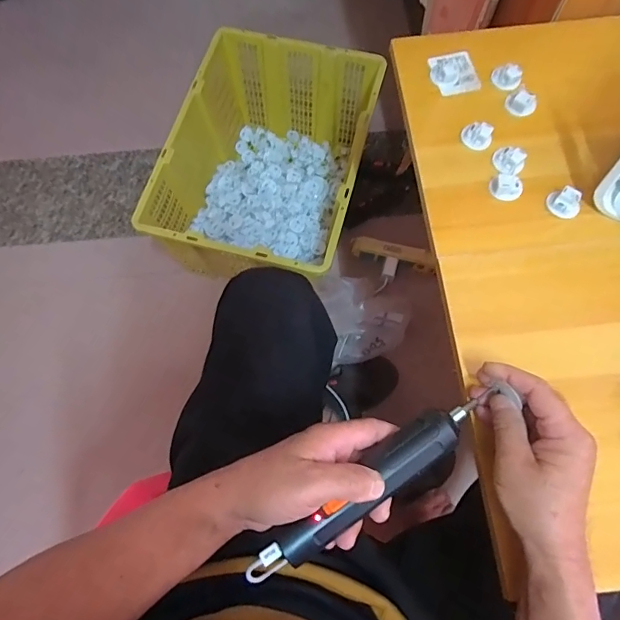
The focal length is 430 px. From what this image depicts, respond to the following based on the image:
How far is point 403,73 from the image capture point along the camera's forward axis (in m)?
0.508

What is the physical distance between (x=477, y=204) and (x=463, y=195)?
0.017 metres

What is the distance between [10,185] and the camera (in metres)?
1.050

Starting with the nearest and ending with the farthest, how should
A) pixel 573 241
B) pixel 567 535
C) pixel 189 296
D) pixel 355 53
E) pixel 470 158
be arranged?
pixel 567 535 → pixel 573 241 → pixel 470 158 → pixel 355 53 → pixel 189 296

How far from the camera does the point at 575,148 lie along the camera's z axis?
1.538ft

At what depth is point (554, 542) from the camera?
29.7cm

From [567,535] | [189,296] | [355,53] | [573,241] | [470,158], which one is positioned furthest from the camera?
[189,296]

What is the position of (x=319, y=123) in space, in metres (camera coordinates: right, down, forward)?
(0.024, -0.444, 1.027)

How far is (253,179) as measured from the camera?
3.153 feet

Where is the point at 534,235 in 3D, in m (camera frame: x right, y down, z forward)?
(0.228, -0.076, 0.438)

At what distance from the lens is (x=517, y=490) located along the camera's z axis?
1.026 feet

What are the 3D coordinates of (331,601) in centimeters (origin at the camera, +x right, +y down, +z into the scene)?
(2.1, 27.3, 40.4)

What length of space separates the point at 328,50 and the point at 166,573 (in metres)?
0.909

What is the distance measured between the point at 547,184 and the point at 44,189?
1.108m

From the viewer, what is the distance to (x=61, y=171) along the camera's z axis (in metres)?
1.067

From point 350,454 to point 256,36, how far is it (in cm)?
86.0

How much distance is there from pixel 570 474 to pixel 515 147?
1.073ft

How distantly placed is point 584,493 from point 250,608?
0.907 feet

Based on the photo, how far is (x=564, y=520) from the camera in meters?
0.299

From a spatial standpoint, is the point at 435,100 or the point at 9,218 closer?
the point at 435,100

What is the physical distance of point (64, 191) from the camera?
41.41 inches

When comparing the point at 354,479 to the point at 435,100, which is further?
the point at 435,100

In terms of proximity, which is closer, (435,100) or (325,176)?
(435,100)
